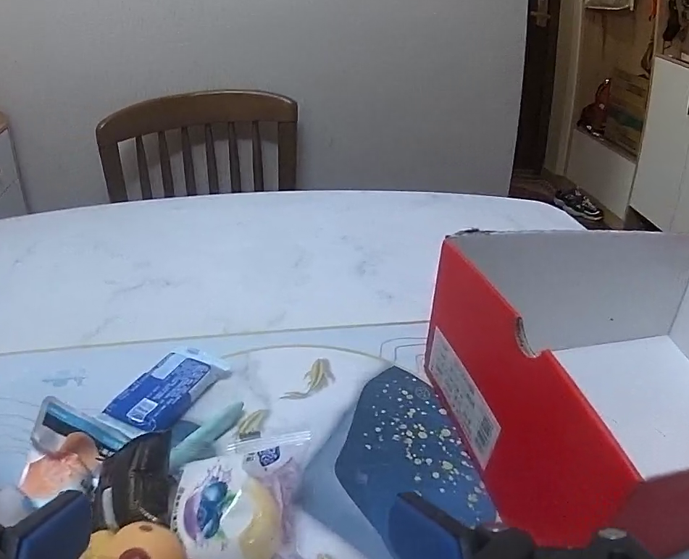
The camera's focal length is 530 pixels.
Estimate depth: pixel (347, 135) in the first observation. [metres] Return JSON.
{"estimate_m": 1.30}
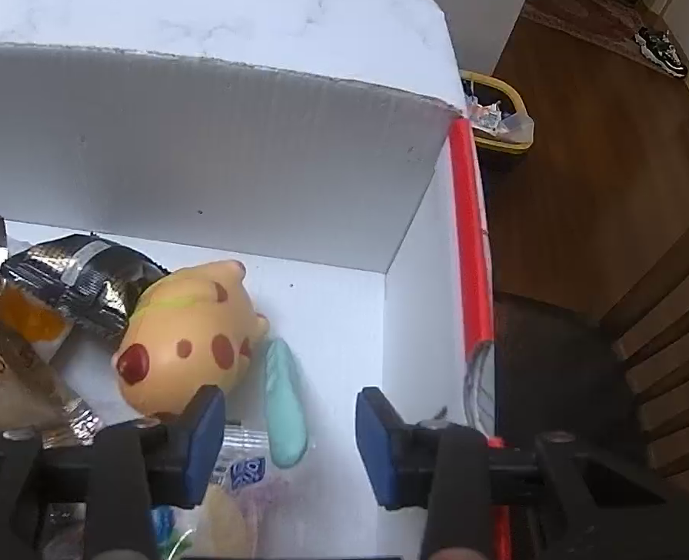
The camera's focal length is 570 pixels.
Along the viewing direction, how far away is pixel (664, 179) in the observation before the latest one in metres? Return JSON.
{"estimate_m": 2.20}
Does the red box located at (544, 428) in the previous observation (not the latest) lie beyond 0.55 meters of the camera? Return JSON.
{"estimate": false}
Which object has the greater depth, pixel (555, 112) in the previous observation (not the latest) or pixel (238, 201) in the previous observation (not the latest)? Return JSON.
{"estimate": "pixel (555, 112) in the previous observation (not the latest)"}
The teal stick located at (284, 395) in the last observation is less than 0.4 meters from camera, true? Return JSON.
{"estimate": true}
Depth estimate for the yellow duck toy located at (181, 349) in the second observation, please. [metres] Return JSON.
{"estimate_m": 0.18}
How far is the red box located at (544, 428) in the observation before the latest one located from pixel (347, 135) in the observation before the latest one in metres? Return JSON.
{"estimate_m": 1.14}
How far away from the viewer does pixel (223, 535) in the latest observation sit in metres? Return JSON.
{"estimate_m": 0.17}
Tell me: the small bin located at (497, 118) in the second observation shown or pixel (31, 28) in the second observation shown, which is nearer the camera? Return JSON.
{"estimate": "pixel (31, 28) in the second observation shown"}
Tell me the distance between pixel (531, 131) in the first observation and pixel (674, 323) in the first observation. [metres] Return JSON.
{"estimate_m": 2.89}
